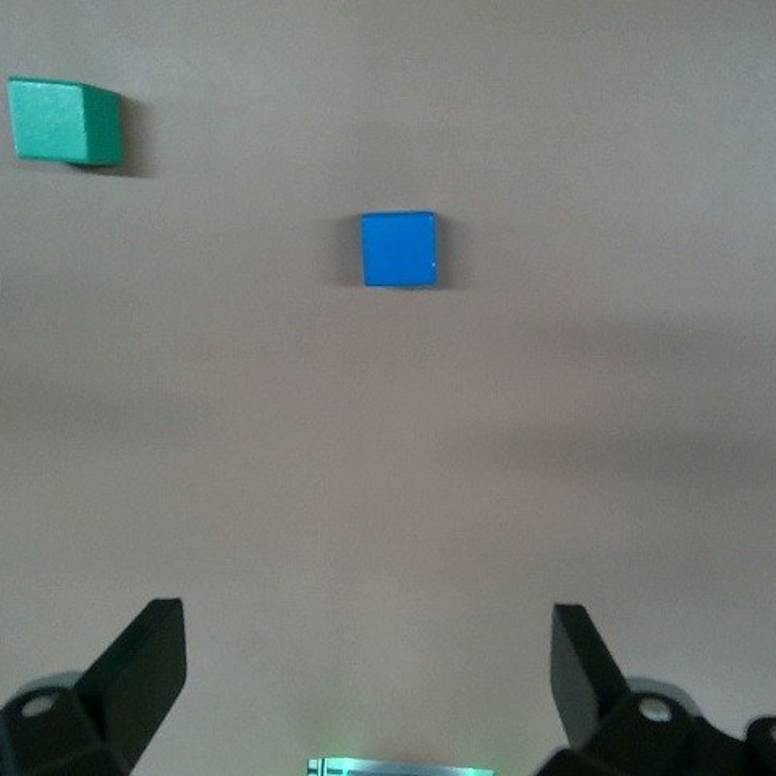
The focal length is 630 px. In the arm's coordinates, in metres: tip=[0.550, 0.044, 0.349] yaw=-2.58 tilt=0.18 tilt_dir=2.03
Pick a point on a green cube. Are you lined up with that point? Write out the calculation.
Green cube: pixel (65, 120)
Where the gripper would land: (406, 337)
Gap right in the picture ~ -0.219 m
Gap up in the picture ~ 0.157 m
Picture right, in the arm's axes = (cos(yaw), sin(yaw)) = (cos(-2.58), sin(-2.58)) = (-0.846, -0.533)
Picture up, in the arm's axes = (-sin(yaw), cos(yaw)) = (0.533, -0.846)
Move = gap right * picture right + gap up * picture up = -0.219 * (-0.846, -0.533) + 0.157 * (0.533, -0.846) = (0.269, -0.016) m
New position = tip + move = (0.550, 0.044) + (0.269, -0.016) = (0.819, 0.028) m
Distance to move = sqrt(0.269**2 + (-0.016)**2) = 0.269 m
Lined up (within 0.02 m)? 0.269 >= 0.02, so no
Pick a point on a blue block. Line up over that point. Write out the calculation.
Blue block: pixel (400, 241)
Where the gripper would land: (406, 337)
Gap right in the picture ~ -0.002 m
Gap up in the picture ~ 0.077 m
Picture right, in the arm's axes = (cos(yaw), sin(yaw)) = (cos(-2.58), sin(-2.58)) = (-0.846, -0.533)
Picture up, in the arm's axes = (-sin(yaw), cos(yaw)) = (0.533, -0.846)
Move = gap right * picture right + gap up * picture up = -0.002 * (-0.846, -0.533) + 0.077 * (0.533, -0.846) = (0.043, -0.064) m
New position = tip + move = (0.550, 0.044) + (0.043, -0.064) = (0.593, -0.020) m
Distance to move = sqrt(0.043**2 + (-0.064)**2) = 0.077 m
Lined up before the move (within 0.02 m)? 0.077 >= 0.02, so no
